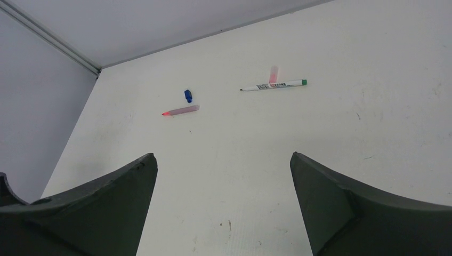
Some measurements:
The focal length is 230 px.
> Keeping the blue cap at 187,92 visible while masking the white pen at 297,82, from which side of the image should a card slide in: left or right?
right
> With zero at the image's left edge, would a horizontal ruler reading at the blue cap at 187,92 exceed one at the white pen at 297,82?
no
